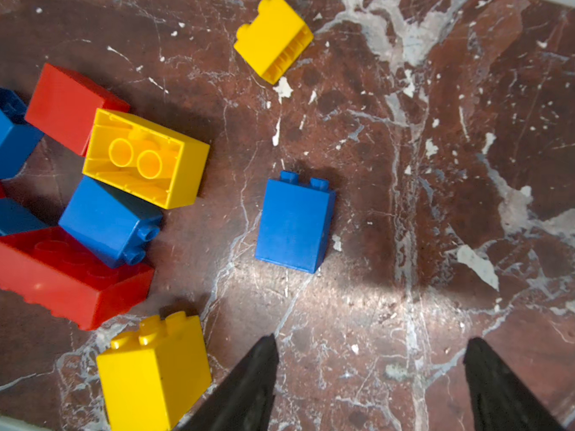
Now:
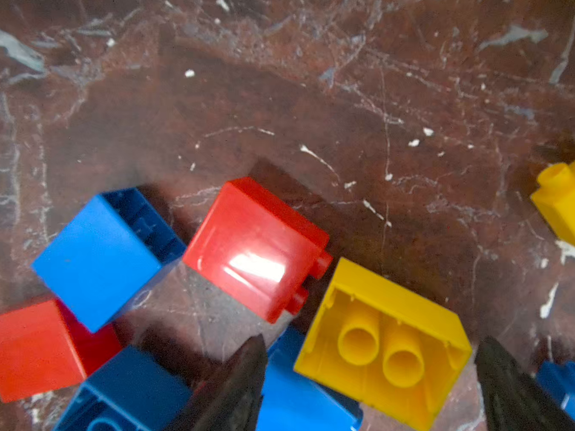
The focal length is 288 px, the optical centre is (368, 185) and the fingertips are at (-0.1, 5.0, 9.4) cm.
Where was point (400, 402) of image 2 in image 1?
[151, 189]
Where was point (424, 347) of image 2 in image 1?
[161, 150]
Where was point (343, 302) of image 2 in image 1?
[107, 122]
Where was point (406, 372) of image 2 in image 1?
[153, 169]
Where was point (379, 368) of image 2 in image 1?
[135, 167]
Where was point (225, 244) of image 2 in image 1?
[50, 105]
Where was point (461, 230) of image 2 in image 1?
[212, 88]
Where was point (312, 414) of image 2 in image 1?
[99, 206]
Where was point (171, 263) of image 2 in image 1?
[27, 130]
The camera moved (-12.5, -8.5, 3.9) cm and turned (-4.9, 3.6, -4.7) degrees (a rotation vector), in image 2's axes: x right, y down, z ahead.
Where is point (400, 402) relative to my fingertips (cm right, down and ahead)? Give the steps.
In image 1: (151, 189)
Lens distortion: small
Without the rotation = (151, 189) rotated by (4.9, -3.6, 4.7) degrees = (121, 144)
Parallax in x = 121 - 400 = -279 px
Pixels from centre = 121 - 368 = -247 px
Depth = (focal length * move right - pixels from centre * move ahead) / parallax = (288 * (-12.5) - (-247) * 3.9) / (-279) = (-3600 - (-963.3)) / (-279) = -2636.7 / (-279) = 9.5 cm
Right of the camera: about 1.1 cm
Down from the camera: about 6.7 cm
Offset = (right, down, depth) - fingertips = (1.1, 6.7, 9.5) - (-0.1, 5.0, 9.4) = (1.2, 1.7, 0.1) cm
Between the fingers? maybe
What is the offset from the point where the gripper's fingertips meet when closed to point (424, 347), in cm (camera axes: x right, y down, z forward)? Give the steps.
In image 1: (161, 150)
Lens distortion: small
Without the rotation = (161, 150) rotated by (4.9, -3.6, 4.7) degrees = (133, 103)
Parallax in x = 133 - 424 = -291 px
Pixels from centre = 133 - 368 = -235 px
Depth = (focal length * move right - pixels from centre * move ahead) / parallax = (288 * (-12.5) - (-235) * 3.9) / (-291) = (-3600 - (-916.5)) / (-291) = -2683.5 / (-291) = 9.2 cm
Right of the camera: about 1.8 cm
Down from the camera: about 4.9 cm
Offset = (right, down, depth) - fingertips = (1.8, 4.9, 9.2) - (-0.1, 5.0, 9.4) = (1.9, -0.1, -0.2) cm
Between the fingers? yes
